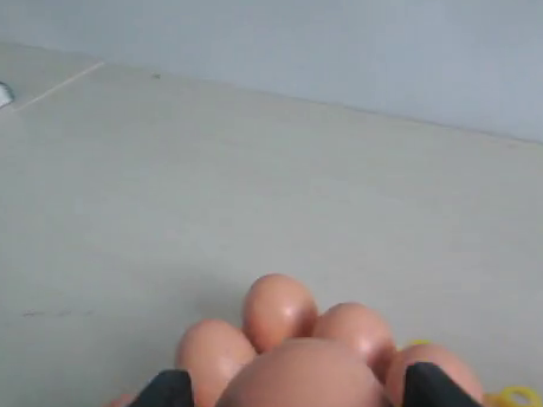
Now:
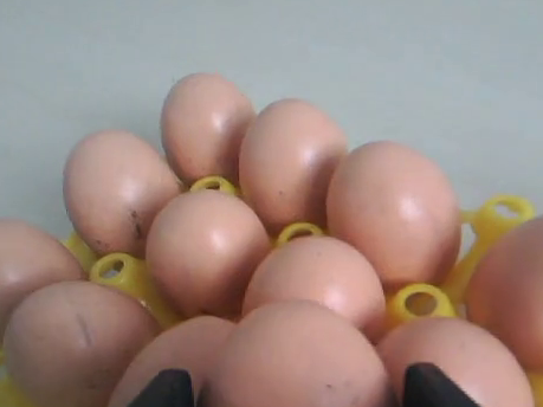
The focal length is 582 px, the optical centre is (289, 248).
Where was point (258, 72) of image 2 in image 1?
[302, 244]
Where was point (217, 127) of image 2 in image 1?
[289, 315]
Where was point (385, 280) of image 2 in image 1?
out of view
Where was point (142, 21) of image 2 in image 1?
[199, 192]
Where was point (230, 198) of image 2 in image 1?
hidden
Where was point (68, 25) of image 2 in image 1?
[134, 191]
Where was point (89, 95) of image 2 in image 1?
[158, 257]
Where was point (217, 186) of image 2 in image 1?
hidden
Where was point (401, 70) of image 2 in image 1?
[422, 250]
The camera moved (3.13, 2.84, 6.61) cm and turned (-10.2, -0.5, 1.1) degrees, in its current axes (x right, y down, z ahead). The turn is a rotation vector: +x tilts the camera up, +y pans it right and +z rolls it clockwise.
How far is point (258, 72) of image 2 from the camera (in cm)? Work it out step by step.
Match in image 1: (302, 244)
Lens distortion: small
With the camera's turn undone = (302, 244) rotated by (10.2, 0.5, -1.1) degrees = (306, 139)
Shift in y = 139 - 72 = 67 px
Pixels from centre = 139 - 248 = -109 px
Depth = (focal length * move down - pixels from centre * move ahead) / shift = (582 * 2.84 - (-109) * 6.61) / 67 = (1652.88 - (-720.49)) / 67 = 2373.37 / 67 = 35.4 cm
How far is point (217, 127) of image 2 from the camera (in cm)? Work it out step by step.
Match in image 1: (289, 315)
Lens distortion: small
With the camera's turn undone = (289, 315) rotated by (10.2, 0.5, -1.1) degrees = (294, 211)
Shift in y = 211 - 127 = 84 px
Pixels from centre = 211 - 248 = -37 px
Depth = (focal length * move down - pixels from centre * move ahead) / shift = (582 * 2.84 - (-37) * 6.61) / 84 = (1652.88 - (-244.57)) / 84 = 1897.45 / 84 = 22.6 cm
